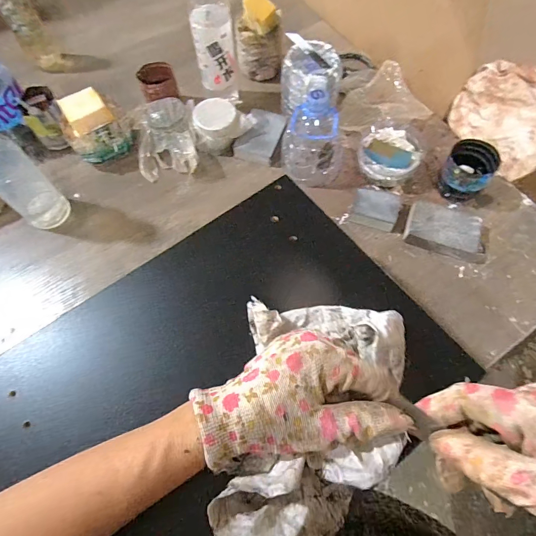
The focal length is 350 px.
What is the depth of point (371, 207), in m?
0.540
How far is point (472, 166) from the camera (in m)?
0.506
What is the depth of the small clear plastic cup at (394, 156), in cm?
57.8
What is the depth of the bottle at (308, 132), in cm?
54.2
